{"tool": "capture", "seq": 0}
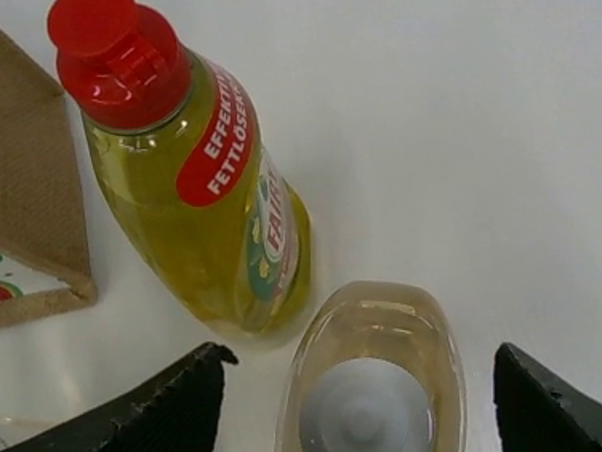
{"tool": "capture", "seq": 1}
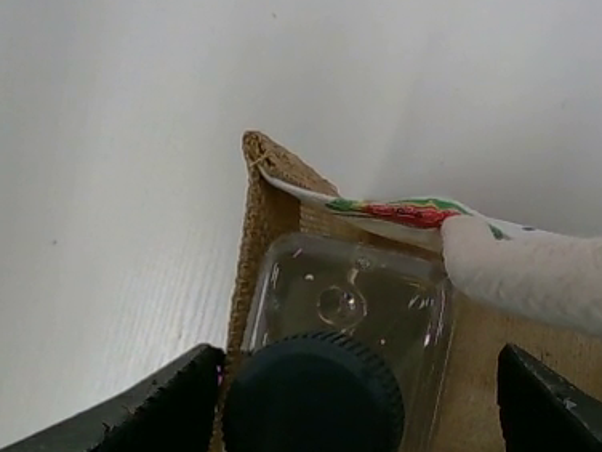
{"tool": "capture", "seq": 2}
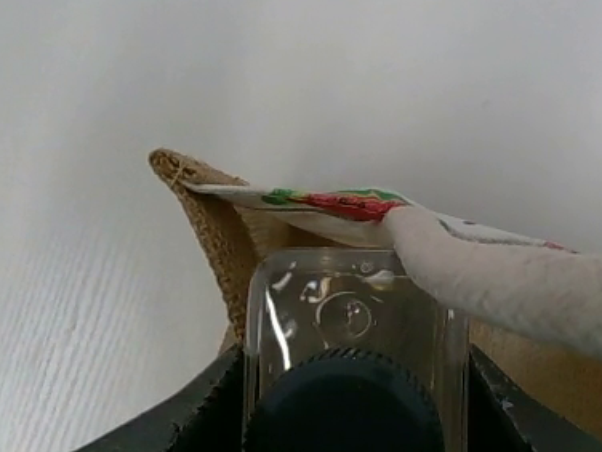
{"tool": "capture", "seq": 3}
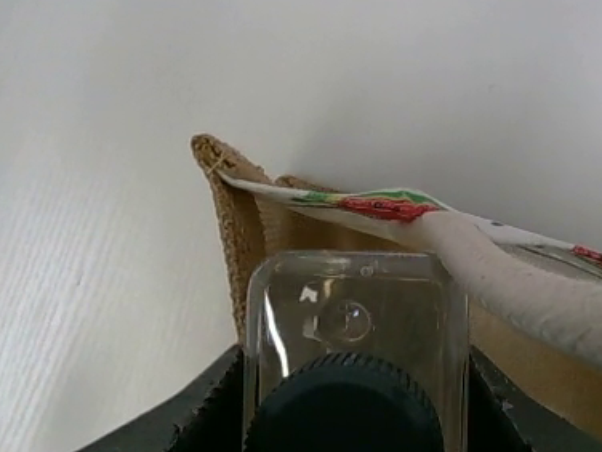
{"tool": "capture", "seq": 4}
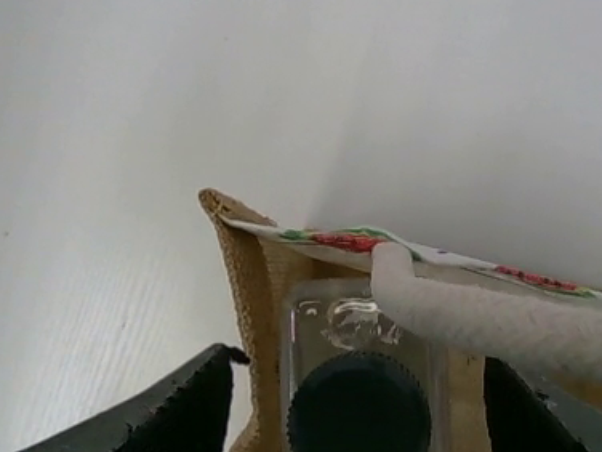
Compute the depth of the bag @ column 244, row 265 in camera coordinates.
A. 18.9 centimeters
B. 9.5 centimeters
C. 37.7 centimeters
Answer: A. 18.9 centimeters
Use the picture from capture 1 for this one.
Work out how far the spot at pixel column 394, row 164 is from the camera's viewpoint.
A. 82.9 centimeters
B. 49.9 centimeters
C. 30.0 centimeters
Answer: C. 30.0 centimeters
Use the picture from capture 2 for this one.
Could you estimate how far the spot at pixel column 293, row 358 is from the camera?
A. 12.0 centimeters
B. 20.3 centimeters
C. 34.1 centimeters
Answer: A. 12.0 centimeters
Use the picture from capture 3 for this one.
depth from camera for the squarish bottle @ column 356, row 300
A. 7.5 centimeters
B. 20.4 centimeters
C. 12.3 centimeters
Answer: C. 12.3 centimeters
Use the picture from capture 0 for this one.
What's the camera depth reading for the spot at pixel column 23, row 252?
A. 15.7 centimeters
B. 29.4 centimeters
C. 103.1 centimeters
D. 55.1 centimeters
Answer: B. 29.4 centimeters
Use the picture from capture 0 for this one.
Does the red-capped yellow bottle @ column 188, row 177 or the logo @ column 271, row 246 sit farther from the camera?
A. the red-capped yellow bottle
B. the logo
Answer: B. the logo
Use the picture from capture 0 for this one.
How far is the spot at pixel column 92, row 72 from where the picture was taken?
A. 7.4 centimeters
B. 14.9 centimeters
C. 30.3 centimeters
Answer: B. 14.9 centimeters
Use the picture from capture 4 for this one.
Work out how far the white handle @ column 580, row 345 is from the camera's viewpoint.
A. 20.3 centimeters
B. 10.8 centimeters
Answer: B. 10.8 centimeters
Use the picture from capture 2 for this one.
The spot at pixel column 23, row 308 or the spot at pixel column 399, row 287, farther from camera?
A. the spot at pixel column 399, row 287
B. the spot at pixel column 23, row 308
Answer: B. the spot at pixel column 23, row 308
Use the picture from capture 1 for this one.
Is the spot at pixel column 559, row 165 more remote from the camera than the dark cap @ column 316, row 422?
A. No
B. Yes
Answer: B. Yes
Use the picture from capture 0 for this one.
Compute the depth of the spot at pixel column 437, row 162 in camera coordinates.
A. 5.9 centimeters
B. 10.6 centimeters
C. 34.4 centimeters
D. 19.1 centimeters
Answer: C. 34.4 centimeters
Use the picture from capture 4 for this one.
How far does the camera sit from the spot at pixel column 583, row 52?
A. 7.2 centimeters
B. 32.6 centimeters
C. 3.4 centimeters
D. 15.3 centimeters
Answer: B. 32.6 centimeters
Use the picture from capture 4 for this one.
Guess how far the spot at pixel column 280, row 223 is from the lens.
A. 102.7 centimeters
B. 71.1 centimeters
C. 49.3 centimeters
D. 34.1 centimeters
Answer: D. 34.1 centimeters
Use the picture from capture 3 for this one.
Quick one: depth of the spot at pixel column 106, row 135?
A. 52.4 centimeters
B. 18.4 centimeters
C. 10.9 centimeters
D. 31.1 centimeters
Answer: D. 31.1 centimeters
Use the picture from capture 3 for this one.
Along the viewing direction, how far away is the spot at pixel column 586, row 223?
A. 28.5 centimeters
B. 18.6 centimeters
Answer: A. 28.5 centimeters
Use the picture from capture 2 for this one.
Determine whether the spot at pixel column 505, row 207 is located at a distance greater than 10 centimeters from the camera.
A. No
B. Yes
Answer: B. Yes
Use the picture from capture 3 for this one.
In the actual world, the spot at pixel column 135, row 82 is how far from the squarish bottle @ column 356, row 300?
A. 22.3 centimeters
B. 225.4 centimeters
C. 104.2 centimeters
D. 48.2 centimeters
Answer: A. 22.3 centimeters
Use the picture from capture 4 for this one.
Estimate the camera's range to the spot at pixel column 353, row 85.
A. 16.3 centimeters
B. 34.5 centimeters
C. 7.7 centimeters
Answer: B. 34.5 centimeters
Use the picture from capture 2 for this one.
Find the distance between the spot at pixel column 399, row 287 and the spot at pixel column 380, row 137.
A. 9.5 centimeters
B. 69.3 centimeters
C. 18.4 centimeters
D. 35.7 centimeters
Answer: C. 18.4 centimeters
